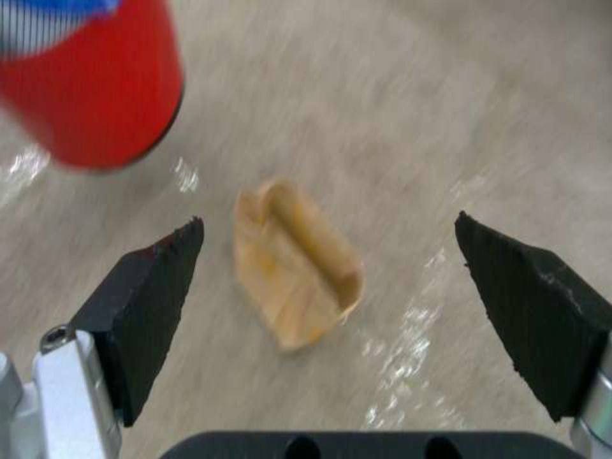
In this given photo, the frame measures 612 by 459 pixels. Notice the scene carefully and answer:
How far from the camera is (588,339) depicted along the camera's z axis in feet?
0.223

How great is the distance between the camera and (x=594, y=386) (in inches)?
2.70

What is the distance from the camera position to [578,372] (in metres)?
0.069

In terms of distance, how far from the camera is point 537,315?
8.1 cm

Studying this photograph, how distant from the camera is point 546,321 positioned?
78 millimetres
